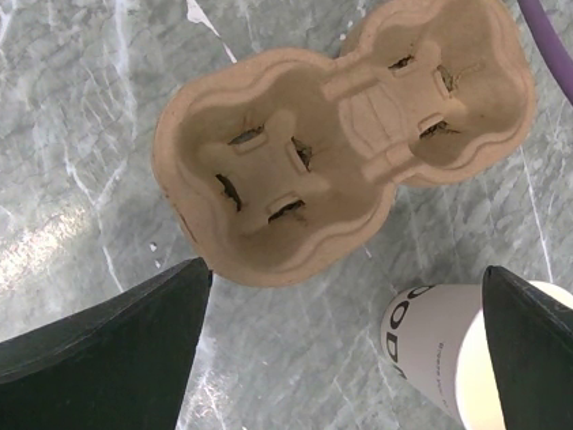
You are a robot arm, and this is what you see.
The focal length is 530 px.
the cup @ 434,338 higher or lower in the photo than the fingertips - lower
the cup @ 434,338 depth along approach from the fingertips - 4.3 cm
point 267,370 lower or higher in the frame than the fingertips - lower
